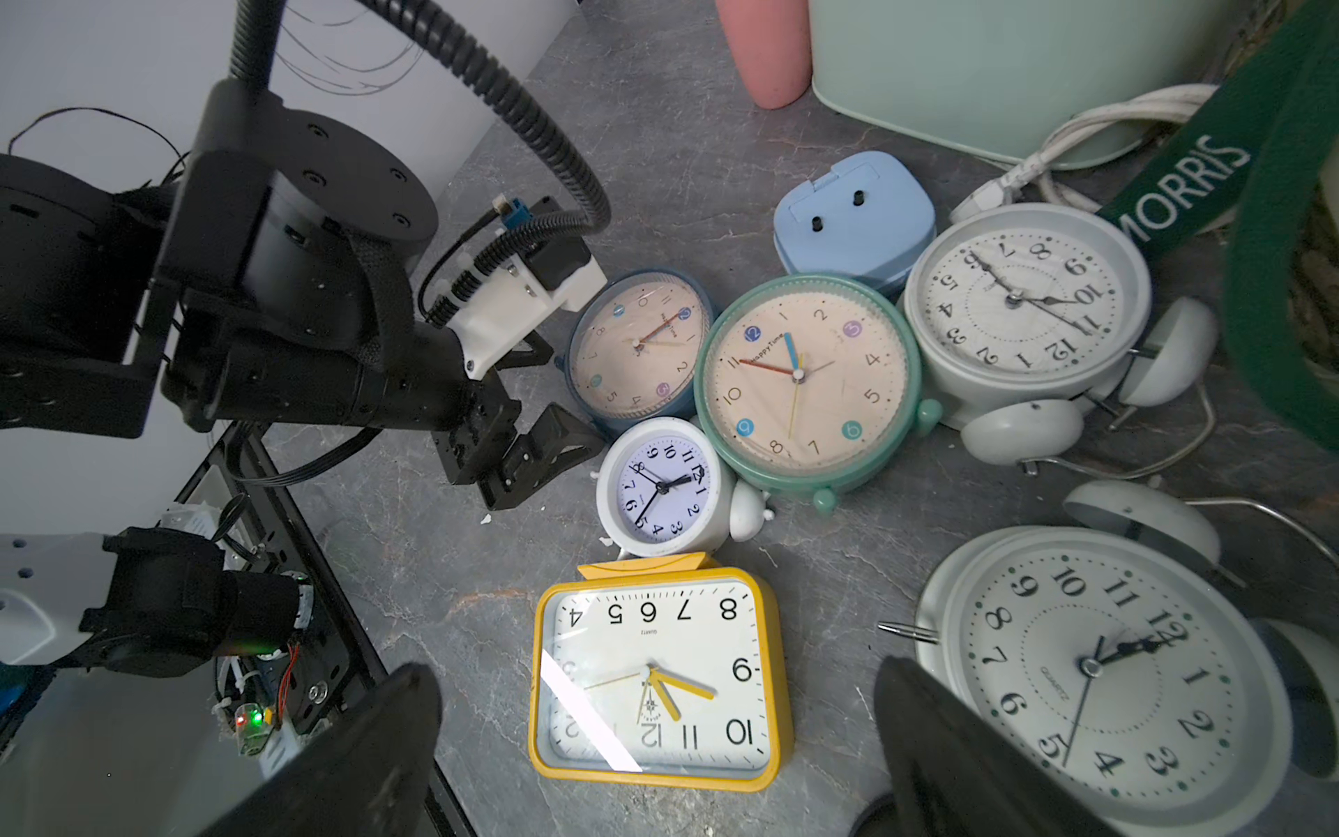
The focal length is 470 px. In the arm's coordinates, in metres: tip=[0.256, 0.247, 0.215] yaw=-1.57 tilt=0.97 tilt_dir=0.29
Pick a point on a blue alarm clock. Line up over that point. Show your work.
Blue alarm clock: at (644, 326)
Going straight down, the gripper lands at: (796, 668)
Offset right in the image ≈ -0.084 m
Offset up in the image ≈ 0.218 m
Image right, in the arm's axes = (cos(yaw), sin(yaw)) = (cos(-1.57), sin(-1.57)) = (0.001, -1.000)
Image up, in the arm's axes = (-sin(yaw), cos(yaw)) = (1.000, 0.001)
Move = offset right * image right + offset up * image up = -0.084 * (0.001, -1.000) + 0.218 * (1.000, 0.001) = (0.218, 0.084) m
Goal = tip + move = (0.256, 0.247) + (0.218, 0.084) = (0.474, 0.331) m
Distance to move = sqrt(0.218^2 + 0.084^2) = 0.234 m
Already lined up (within 0.02 m)? 0.234 >= 0.02, so no
